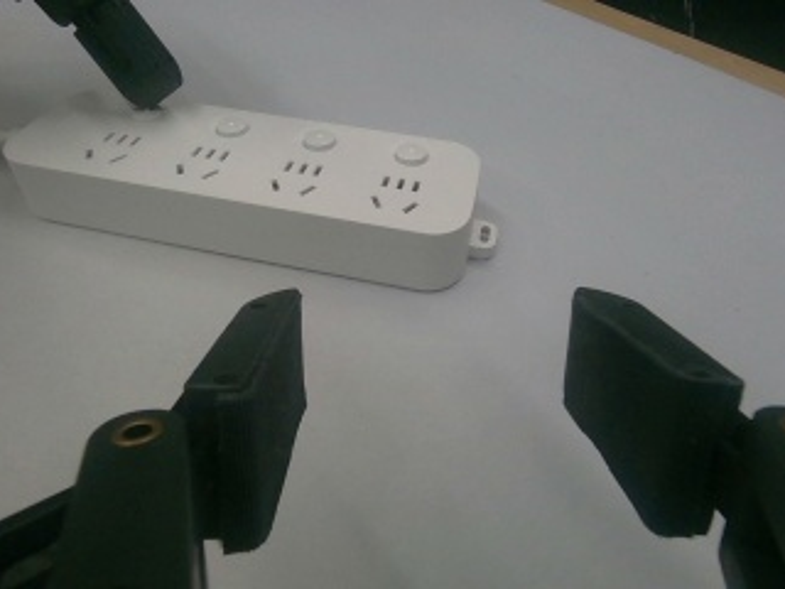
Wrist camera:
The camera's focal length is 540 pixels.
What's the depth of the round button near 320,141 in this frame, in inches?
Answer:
9.2 in.
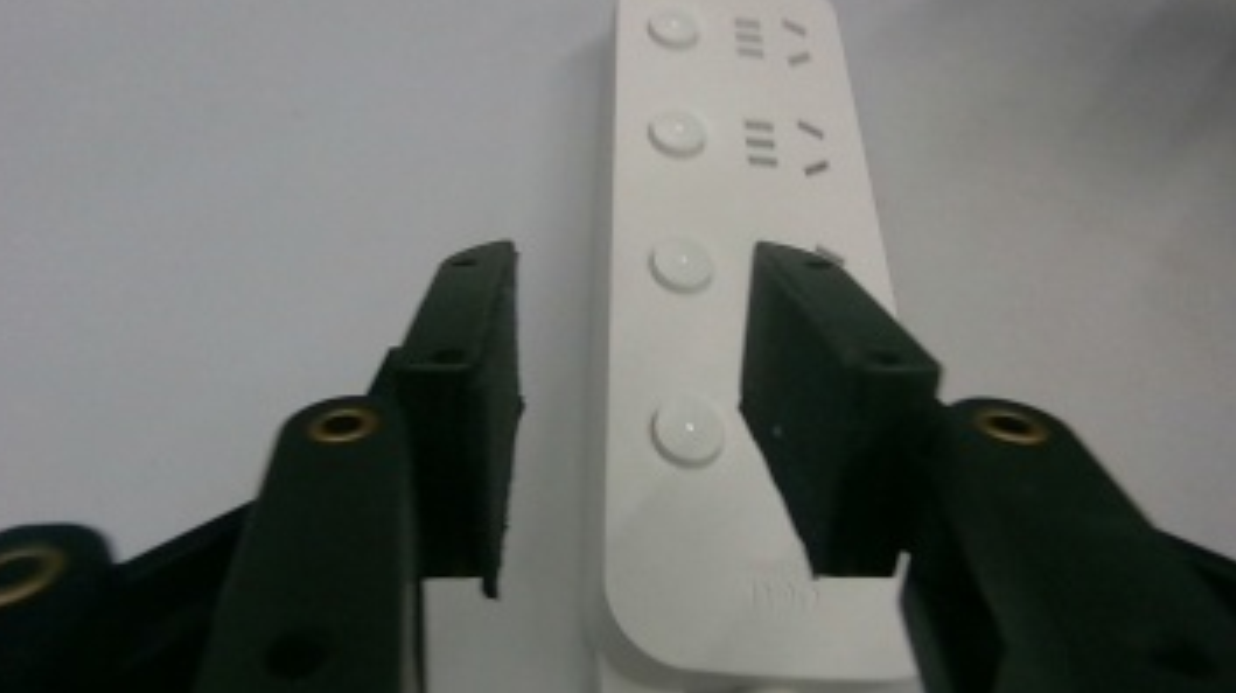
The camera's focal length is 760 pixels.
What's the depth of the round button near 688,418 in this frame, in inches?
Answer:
6.2 in.
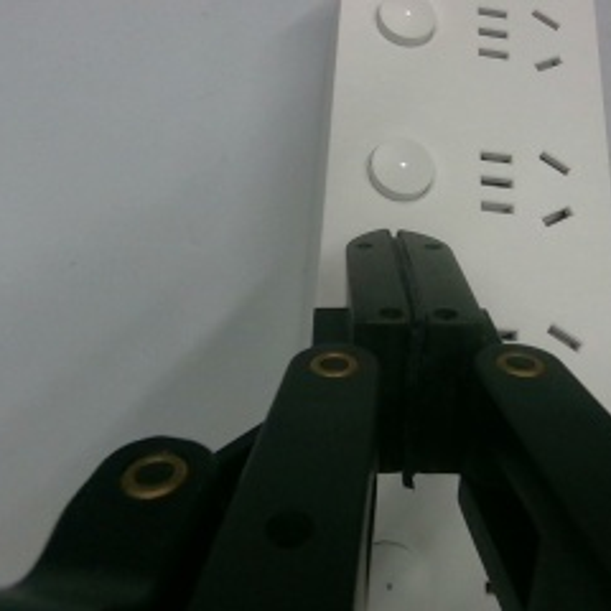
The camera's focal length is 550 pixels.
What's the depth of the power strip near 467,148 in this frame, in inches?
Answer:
5.1 in.
